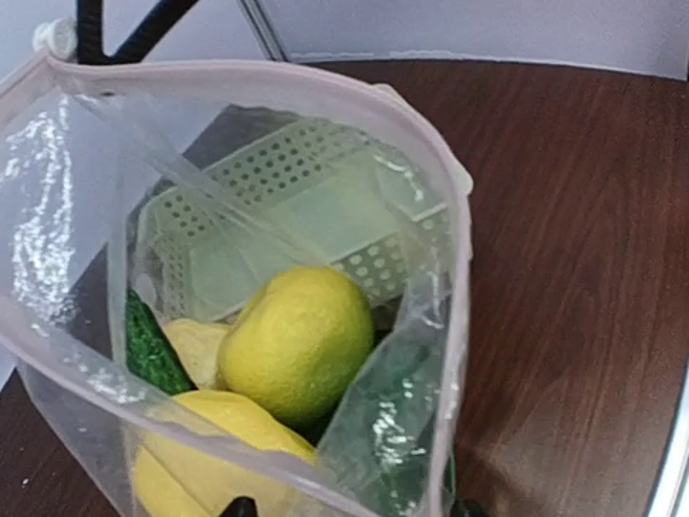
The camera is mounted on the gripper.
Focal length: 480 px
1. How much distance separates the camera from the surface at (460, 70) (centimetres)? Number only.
59.0
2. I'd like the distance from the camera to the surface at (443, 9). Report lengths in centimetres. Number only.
61.1
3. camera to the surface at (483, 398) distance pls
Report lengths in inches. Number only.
12.5
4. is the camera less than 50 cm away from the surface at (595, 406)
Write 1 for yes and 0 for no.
1
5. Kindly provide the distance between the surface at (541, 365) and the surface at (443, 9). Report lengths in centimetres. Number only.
52.3
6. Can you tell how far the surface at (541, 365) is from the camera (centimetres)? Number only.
31.6
